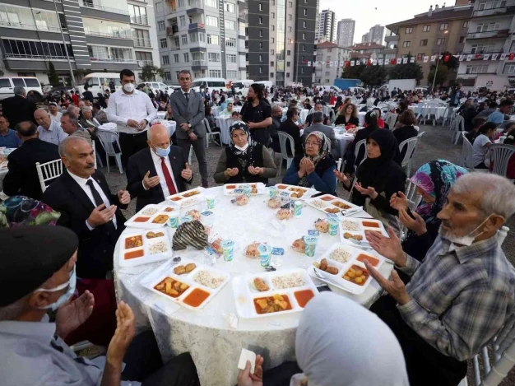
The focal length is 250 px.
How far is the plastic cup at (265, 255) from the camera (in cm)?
193.8
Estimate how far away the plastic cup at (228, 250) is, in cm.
202.7
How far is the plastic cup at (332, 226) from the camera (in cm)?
236.5
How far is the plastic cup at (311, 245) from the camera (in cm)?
205.4
